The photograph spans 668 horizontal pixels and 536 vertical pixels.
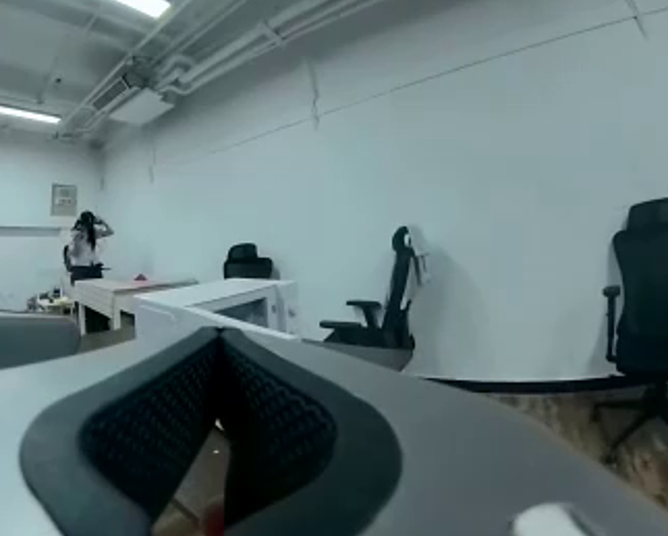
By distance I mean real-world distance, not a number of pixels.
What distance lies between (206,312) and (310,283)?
83.02 inches

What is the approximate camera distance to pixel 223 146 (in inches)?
120.55

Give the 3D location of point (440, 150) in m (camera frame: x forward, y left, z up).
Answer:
(2.154, -0.773, 0.767)

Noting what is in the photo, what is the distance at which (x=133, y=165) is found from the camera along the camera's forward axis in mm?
3949

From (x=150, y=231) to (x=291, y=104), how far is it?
8.877 feet

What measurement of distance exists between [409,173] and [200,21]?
7.778 feet

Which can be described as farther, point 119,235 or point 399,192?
point 119,235

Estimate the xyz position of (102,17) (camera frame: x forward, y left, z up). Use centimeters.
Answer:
(178.3, 207.1, 233.4)

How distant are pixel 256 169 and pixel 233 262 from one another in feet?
3.08

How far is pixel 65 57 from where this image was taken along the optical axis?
2159 millimetres

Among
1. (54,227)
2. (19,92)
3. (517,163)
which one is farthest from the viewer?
(54,227)

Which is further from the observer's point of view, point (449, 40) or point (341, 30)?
point (341, 30)

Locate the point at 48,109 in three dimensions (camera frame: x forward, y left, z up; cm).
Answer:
(279.1, 392.8, 209.0)

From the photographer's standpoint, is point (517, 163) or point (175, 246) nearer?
point (517, 163)

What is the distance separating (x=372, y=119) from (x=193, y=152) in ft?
7.18

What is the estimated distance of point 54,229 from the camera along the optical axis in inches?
151.61

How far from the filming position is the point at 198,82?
253.7 centimetres

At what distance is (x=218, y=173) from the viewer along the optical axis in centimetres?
312.9

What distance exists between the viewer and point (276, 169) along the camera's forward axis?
2781 millimetres

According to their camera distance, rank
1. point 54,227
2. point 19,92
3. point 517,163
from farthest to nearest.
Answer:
point 54,227, point 19,92, point 517,163

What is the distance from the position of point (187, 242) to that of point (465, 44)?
3376 mm

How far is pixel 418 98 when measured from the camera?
7.055ft

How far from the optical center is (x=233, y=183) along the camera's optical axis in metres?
3.04
